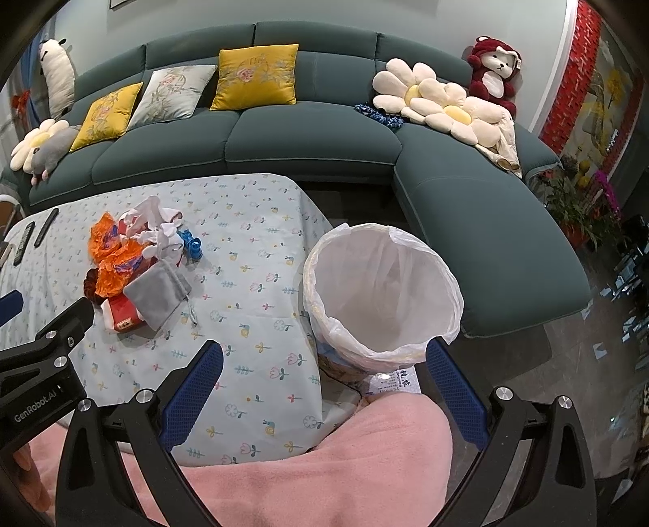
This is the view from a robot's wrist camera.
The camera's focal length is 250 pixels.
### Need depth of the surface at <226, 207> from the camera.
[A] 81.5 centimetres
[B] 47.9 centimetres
B

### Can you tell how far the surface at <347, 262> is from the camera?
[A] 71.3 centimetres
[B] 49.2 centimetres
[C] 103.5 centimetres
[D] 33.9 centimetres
B

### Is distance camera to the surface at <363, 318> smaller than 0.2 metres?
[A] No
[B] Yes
A

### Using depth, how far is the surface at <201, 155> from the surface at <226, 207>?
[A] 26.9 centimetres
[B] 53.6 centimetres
B

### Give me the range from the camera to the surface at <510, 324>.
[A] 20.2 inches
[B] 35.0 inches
A

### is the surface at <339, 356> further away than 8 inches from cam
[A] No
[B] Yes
B

